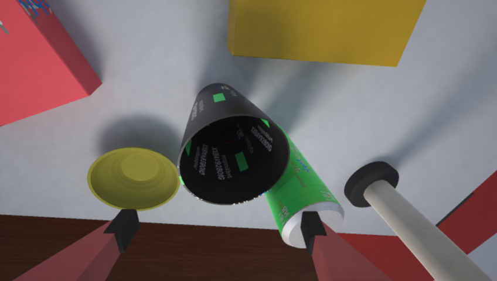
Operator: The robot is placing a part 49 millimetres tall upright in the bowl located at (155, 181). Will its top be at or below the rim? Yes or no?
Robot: no
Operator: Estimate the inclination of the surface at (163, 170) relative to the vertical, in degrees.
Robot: 51 deg
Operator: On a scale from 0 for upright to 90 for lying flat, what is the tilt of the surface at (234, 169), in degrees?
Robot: 7 deg
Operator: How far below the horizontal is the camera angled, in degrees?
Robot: 55 deg
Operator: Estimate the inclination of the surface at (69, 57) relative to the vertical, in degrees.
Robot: 0 deg
